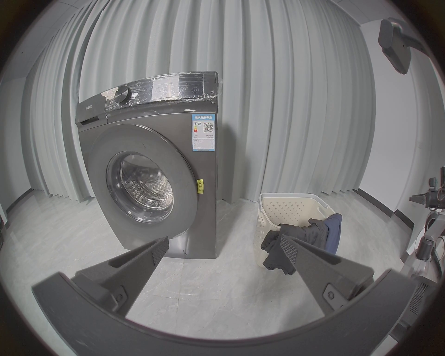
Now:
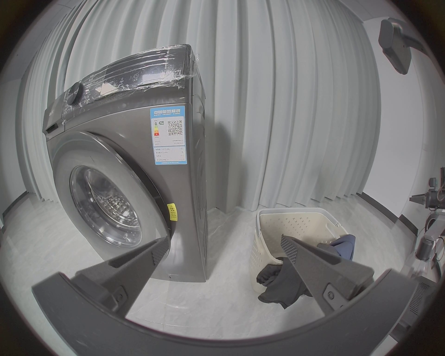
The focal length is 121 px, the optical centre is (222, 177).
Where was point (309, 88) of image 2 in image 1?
[304, 93]
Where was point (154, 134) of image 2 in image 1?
[194, 131]
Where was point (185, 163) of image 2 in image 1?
[213, 150]
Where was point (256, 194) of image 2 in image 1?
[258, 186]
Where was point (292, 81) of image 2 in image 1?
[289, 88]
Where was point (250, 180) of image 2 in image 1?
[253, 174]
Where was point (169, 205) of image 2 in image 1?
[198, 181]
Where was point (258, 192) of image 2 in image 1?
[259, 185]
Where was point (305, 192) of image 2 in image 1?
[302, 186]
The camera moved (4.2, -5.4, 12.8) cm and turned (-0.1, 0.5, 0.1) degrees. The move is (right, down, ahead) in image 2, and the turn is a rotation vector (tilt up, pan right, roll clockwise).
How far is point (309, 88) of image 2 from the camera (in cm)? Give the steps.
Same point in image 1: (304, 93)
Lens distortion: too large to triangulate
Depth ≈ 63.3 cm
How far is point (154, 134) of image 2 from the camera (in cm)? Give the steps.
Same point in image 1: (194, 131)
Lens distortion: too large to triangulate
Depth ≈ 20.0 cm
